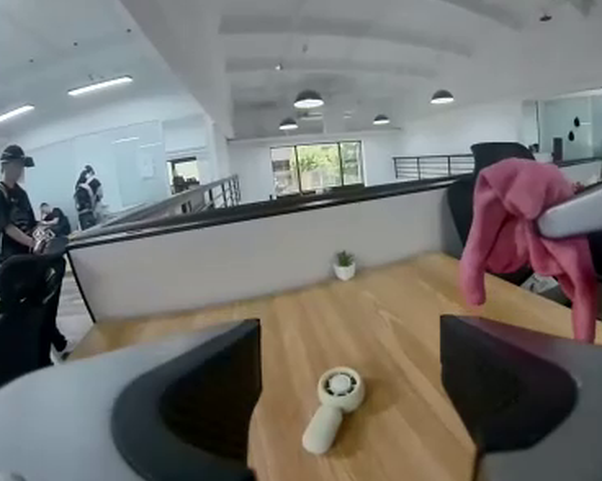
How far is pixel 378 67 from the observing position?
15.927 ft

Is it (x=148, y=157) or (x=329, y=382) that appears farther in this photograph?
(x=148, y=157)

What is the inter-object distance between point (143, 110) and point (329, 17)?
13.069ft

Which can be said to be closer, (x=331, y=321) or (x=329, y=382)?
(x=329, y=382)

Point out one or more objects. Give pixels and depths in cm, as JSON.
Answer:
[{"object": "cloth", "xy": [525, 231], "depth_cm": 14.3}, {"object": "small cream hand-held fan", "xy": [332, 408], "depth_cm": 34.4}]

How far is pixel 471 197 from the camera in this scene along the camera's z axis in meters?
0.779

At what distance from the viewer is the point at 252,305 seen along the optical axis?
73.8 centimetres

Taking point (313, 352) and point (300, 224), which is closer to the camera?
point (313, 352)

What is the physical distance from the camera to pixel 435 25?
3192 millimetres

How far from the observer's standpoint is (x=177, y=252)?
71.5cm

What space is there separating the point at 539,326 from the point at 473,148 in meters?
0.696

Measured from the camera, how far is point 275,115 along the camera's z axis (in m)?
6.464

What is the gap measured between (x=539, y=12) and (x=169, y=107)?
7.573 meters

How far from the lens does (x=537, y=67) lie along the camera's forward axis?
9.097 feet

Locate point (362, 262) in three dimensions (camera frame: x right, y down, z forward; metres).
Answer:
(0.206, 0.079, 0.826)

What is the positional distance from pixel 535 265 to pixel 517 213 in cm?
5.0

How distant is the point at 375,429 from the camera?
319mm

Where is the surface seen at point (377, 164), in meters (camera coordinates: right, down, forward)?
(2.140, -2.175, 6.569)
